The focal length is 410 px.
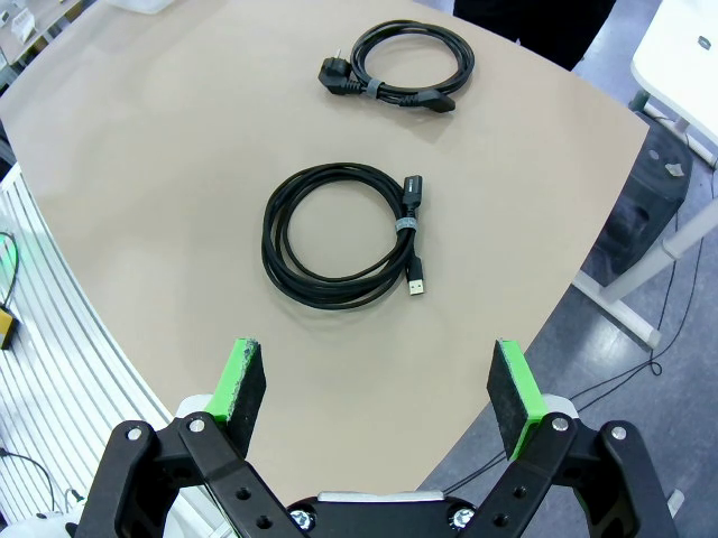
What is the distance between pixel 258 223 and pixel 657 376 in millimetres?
1324

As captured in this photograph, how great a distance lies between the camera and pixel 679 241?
70.6cm

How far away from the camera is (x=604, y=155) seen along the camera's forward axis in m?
0.383

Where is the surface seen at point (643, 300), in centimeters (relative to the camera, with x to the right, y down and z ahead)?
(96.2, 7.8, 114.5)

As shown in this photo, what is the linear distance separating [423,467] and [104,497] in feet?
0.946

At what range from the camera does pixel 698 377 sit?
102.6 cm

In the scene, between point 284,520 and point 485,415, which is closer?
point 284,520

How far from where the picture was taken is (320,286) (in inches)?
13.96

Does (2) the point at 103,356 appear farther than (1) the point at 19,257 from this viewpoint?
No

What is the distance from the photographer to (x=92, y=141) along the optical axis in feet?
1.629

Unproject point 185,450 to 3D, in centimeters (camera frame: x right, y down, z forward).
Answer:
(-4.5, 4.4, 9.0)

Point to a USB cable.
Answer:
(342, 234)

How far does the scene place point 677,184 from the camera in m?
0.843

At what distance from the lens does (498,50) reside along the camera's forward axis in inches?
17.68

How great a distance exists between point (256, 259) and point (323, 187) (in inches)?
3.95

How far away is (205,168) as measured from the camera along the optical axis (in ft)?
1.443

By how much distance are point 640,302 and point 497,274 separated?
45.02 inches

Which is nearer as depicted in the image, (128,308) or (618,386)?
(128,308)

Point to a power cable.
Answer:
[404,62]
